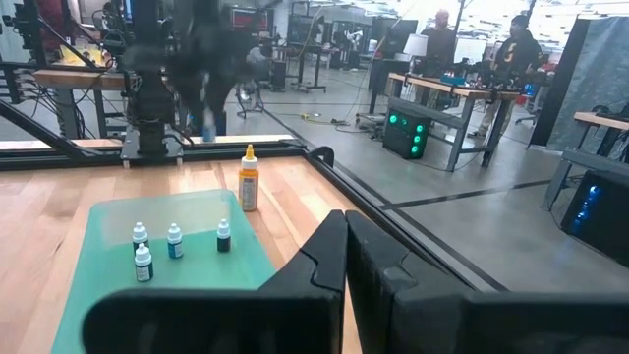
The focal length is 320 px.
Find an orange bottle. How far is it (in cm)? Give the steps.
Location: (249, 179)
Endpoints: (246, 210), (250, 144)
Size in the image = sqrt((250 - 246)**2 + (210 - 144)**2) = 66 px
Actual size ~ 12.2 cm
Depth = focal length * actual size / size in the image = 320 * 12.2 / 66 = 59.2 cm
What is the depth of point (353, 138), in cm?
411.1
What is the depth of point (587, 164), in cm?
243.5
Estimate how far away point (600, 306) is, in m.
0.035
